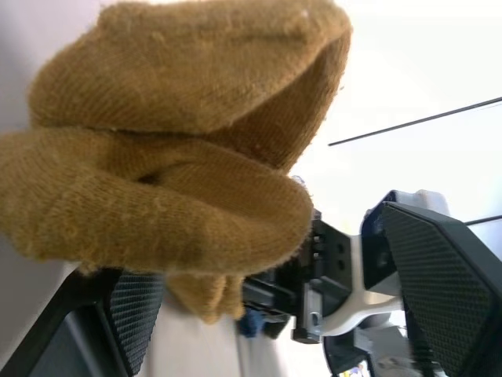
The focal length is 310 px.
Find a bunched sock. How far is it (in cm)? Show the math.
Location: (172, 156)
Edges: (29, 108), (291, 166)
Span in the image = √((291 − 29)² + (166 − 108)²) = 268 px
Actual span ≈ 6.3 cm
Depth = focal length × actual span ÷ span in the image = 310 × 6.3 ÷ 268 = 7.3 cm
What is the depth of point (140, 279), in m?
0.072
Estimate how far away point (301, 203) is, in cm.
7.2
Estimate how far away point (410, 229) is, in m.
0.083
